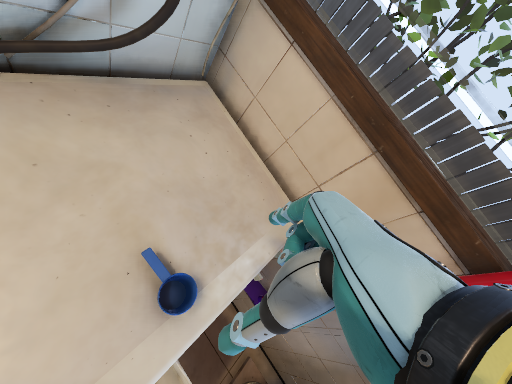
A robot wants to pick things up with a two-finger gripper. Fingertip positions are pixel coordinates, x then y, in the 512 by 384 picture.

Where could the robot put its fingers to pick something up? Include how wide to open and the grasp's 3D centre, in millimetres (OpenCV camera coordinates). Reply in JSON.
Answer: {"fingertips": [[151, 314], [186, 271]], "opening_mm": 70, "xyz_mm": [-130, 150, 297]}

